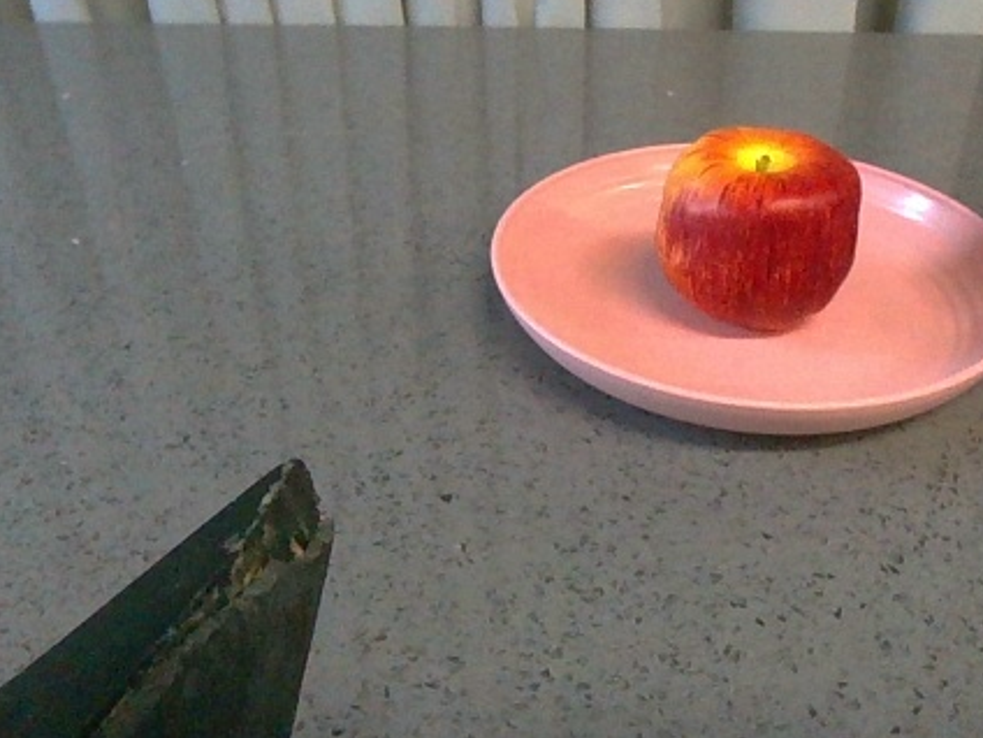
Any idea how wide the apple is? 0.066 meters
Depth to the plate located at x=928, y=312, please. 0.349 meters
